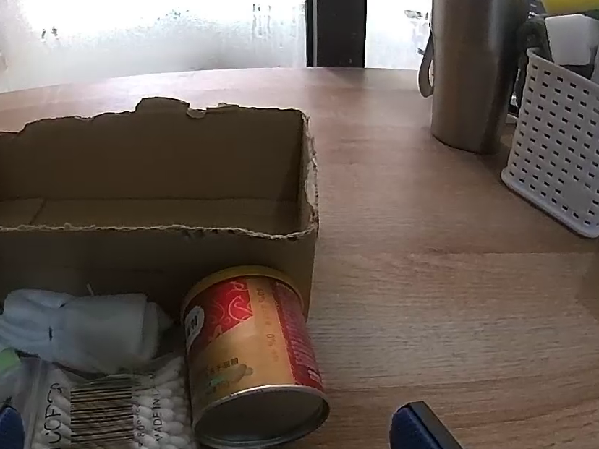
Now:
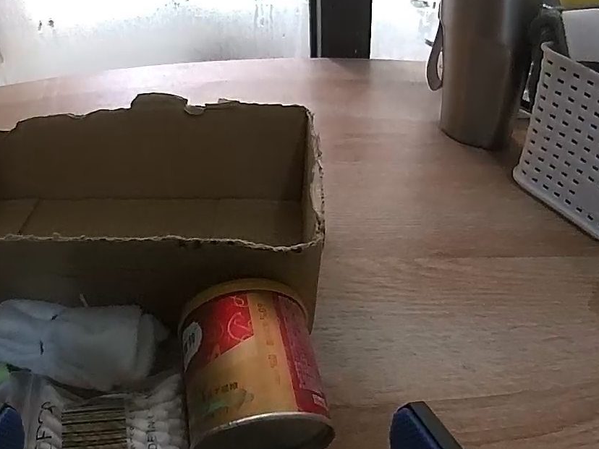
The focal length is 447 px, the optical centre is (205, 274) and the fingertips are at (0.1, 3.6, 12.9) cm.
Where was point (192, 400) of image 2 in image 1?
[194, 380]
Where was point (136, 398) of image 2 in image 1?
[142, 378]
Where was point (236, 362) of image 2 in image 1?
[237, 340]
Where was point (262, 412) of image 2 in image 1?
[262, 384]
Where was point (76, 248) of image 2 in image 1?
[85, 239]
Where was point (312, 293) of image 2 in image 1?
[308, 283]
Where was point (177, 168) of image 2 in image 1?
[179, 169]
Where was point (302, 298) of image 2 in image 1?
[298, 286]
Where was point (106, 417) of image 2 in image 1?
[112, 395]
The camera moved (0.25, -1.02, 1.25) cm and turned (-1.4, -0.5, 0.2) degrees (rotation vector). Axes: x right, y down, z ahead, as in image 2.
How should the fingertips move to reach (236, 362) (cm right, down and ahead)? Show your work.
In image 1: (237, 340)
Lens distortion: small
Without the rotation = (237, 340) rotated by (1.4, 0.5, -0.2) degrees = (241, 329)
Parallax in y = 329 - 362 = -33 px
Pixels from centre = 329 - 274 = 55 px
Depth = (focal length * move down - pixels from centre * move ahead) / parallax = (447 * (-1.02) - 55 * 1.25) / (-33) = (-455.94 - 68.75) / (-33) = -524.69 / (-33) = 15.9 cm
Right of the camera = (x - centre x) * depth / focal length = (236 - 205) * 15.9 / 447 = 1.1 cm
Down from the camera = (y - centre y) * depth / focal length = (362 - 274) * 15.9 / 447 = 3.1 cm
From the fingertips = (right, down, depth) - fingertips = (1.1, 3.1, 15.9) - (0.1, 3.6, 12.9) = (1.0, -0.5, 3.0) cm
Between the fingers? no
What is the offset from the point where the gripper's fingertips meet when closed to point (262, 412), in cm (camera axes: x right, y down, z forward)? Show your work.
In image 1: (262, 384)
Lens distortion: small
Without the rotation = (262, 384) rotated by (1.4, 0.5, -0.2) degrees = (266, 372)
Parallax in y = 372 - 412 = -40 px
Pixels from centre = 372 - 274 = 98 px
Depth = (focal length * move down - pixels from centre * move ahead) / parallax = (447 * (-1.02) - 98 * 1.25) / (-40) = (-455.94 - 122.5) / (-40) = -578.44 / (-40) = 14.5 cm
Right of the camera: about 1.9 cm
Down from the camera: about 4.6 cm
From the fingertips = (right, down, depth) - fingertips = (1.9, 4.6, 14.5) - (0.1, 3.6, 12.9) = (1.8, 1.0, 1.6) cm
Between the fingers? maybe
